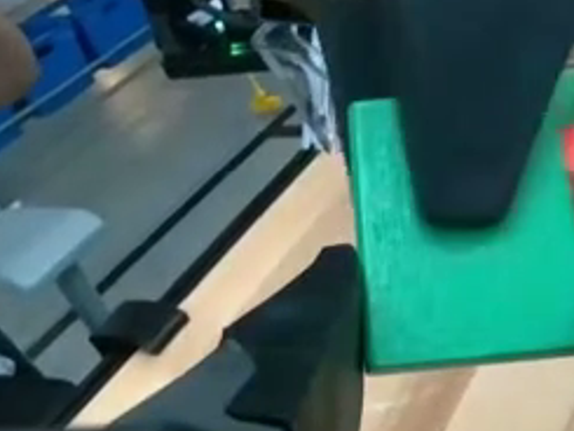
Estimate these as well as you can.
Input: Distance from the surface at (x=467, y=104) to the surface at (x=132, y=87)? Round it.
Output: About 358 centimetres
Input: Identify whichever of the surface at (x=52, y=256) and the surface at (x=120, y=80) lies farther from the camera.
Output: The surface at (x=120, y=80)
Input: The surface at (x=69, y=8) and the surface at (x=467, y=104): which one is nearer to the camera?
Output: The surface at (x=467, y=104)
